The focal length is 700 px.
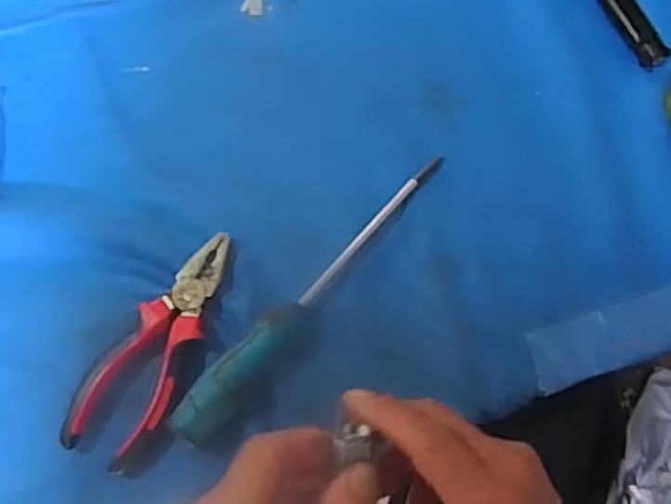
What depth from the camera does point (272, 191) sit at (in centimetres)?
48.9

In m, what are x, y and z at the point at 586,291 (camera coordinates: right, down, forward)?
(0.167, 0.026, 0.466)

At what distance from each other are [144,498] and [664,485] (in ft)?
2.74

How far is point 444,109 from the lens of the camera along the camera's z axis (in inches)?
19.57

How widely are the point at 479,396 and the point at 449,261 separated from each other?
9.1cm

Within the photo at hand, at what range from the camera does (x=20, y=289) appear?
471mm

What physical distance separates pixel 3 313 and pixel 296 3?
0.995 ft

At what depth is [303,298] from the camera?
45.5 centimetres

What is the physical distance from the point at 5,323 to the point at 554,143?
0.39 metres

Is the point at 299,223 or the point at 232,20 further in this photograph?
the point at 232,20

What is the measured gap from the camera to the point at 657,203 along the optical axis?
0.48m

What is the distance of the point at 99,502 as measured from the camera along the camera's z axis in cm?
44.4

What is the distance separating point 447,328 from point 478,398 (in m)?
0.05

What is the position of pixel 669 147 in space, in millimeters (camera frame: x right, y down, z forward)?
(231, -72, 485)

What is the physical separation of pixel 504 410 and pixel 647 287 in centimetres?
12.8

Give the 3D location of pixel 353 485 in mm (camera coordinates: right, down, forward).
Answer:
(9, 110, 330)

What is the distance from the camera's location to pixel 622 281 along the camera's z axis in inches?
18.36

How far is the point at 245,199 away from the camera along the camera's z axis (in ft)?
1.60

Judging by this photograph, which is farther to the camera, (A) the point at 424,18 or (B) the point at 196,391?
(A) the point at 424,18

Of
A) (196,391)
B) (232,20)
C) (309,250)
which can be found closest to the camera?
(196,391)

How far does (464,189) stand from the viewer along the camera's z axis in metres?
0.48

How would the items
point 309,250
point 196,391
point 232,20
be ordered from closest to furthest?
point 196,391
point 309,250
point 232,20

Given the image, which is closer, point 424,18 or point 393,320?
point 393,320
